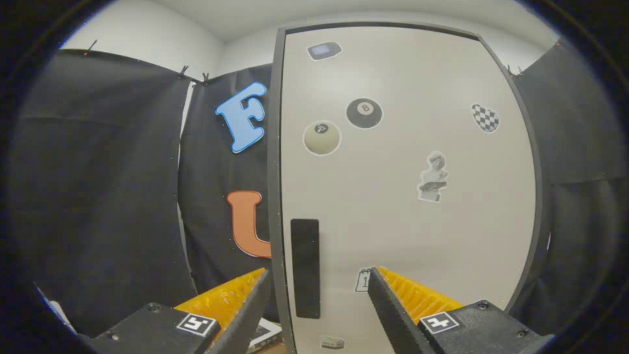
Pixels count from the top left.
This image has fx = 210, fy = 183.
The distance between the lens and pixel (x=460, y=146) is twenty-one centimetres.
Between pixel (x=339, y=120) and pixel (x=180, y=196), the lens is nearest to pixel (x=339, y=120).
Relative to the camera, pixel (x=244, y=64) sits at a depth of one hundred thirty-six centimetres.
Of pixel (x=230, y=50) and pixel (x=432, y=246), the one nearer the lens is pixel (x=432, y=246).
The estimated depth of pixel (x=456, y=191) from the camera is twenty-one centimetres.
